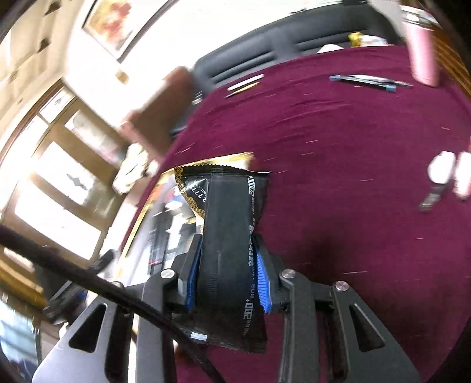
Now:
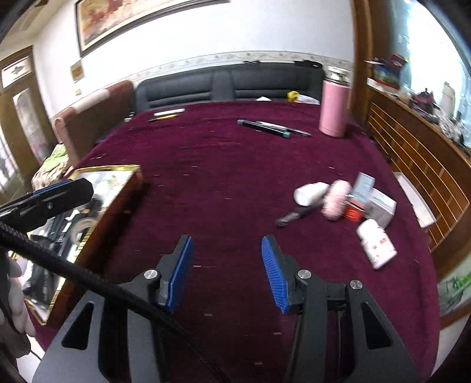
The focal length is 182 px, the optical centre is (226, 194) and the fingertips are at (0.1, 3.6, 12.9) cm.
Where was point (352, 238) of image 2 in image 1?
out of view
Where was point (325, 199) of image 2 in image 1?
[454, 174]
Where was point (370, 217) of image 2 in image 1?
out of view
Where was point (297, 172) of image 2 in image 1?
[420, 137]
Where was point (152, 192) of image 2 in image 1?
[276, 181]
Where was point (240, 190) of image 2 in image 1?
[371, 167]
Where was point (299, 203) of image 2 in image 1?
[434, 180]
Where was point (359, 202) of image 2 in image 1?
out of view
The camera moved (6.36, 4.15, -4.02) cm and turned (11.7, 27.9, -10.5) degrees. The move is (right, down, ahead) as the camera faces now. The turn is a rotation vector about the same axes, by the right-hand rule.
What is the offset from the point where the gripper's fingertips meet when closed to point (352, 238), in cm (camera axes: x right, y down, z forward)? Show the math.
Match in image 1: out of view, so can't triangulate
Depth ≈ 19.6 cm
Right of the camera ≈ 16.8 cm
Down from the camera ≈ 5.9 cm
From the fingertips = (right, down, depth) - fingertips = (16.8, 5.9, 19.6) - (0.1, 3.6, 12.9) = (16.7, 2.3, 6.7) cm
If I closed now, would that point be between the fingertips? no
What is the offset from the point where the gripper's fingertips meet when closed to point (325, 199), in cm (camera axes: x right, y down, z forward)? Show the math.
Match in image 1: (454, 174)
Lens distortion: too large to triangulate
Depth ≈ 24.2 cm
Right of the camera ≈ 14.7 cm
Down from the camera ≈ 0.8 cm
From the fingertips = (right, down, depth) - fingertips = (14.7, 0.8, 24.2) - (0.1, 3.6, 12.9) = (14.6, -2.8, 11.3) cm
If I closed now, would that point be between the fingertips? no
